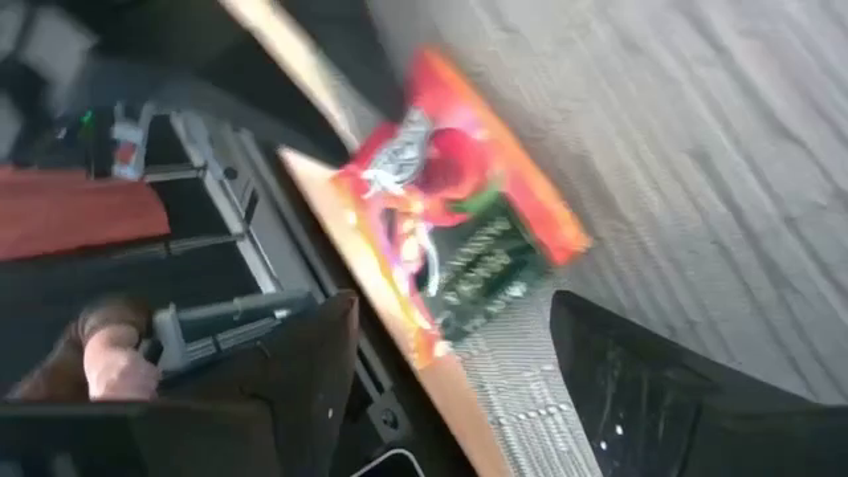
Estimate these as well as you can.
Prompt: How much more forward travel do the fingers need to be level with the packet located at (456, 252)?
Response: 19 millimeters

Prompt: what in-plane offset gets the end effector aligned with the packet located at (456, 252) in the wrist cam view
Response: 1 millimeter to the left, 9 millimeters up

